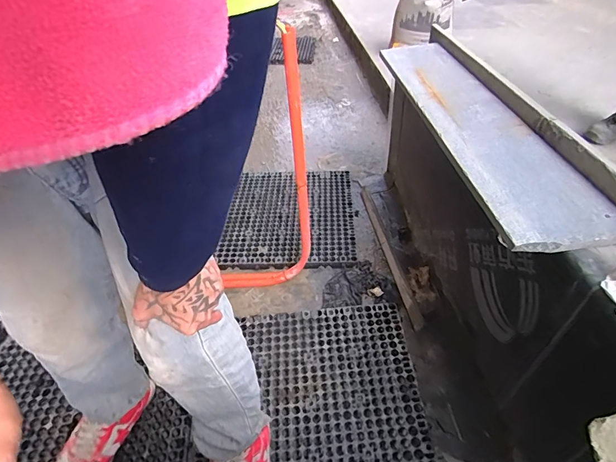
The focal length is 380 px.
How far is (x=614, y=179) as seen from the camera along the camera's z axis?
0.622m

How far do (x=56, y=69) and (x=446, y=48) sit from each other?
4.206 ft

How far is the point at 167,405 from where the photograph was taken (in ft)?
2.973

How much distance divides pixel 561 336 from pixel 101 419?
86.2cm

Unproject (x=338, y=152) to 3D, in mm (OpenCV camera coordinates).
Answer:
(139, -356, 1718)

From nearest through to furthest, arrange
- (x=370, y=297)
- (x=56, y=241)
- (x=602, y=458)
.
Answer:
(x=602, y=458) → (x=56, y=241) → (x=370, y=297)

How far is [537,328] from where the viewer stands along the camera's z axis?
2.296ft

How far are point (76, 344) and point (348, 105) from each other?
175.7 cm

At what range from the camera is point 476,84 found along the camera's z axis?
0.953m

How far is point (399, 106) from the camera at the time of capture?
1.234 metres

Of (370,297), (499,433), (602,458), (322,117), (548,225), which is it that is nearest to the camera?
(602,458)

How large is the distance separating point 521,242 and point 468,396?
502 mm

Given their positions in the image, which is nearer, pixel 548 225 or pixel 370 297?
pixel 548 225

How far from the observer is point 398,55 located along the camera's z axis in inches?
45.14

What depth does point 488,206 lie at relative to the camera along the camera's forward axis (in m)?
0.636

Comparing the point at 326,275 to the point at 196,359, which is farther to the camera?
the point at 326,275

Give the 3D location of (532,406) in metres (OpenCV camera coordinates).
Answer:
(0.434, 0.338, 0.736)

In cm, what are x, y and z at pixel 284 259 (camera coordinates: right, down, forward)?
(-7.3, 8.9, 122.2)

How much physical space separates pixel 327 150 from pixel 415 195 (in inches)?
24.64

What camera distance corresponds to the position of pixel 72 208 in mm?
475

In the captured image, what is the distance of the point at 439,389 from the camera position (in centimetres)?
92.1

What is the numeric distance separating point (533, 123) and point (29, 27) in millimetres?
916

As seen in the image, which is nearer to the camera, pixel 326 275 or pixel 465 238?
pixel 465 238
